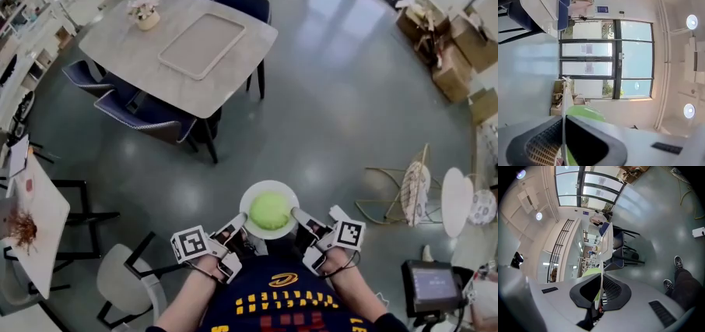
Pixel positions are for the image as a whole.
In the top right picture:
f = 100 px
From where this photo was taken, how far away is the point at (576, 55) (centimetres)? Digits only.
396.1
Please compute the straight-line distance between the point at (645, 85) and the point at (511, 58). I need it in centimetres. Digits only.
532.8
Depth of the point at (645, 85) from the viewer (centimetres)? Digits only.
504.1
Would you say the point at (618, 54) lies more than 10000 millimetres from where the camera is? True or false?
false
